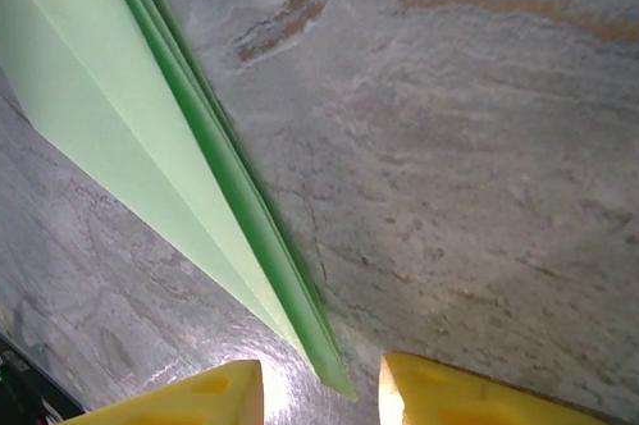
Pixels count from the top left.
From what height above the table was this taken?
6.0 centimeters
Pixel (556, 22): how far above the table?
0.0 centimeters
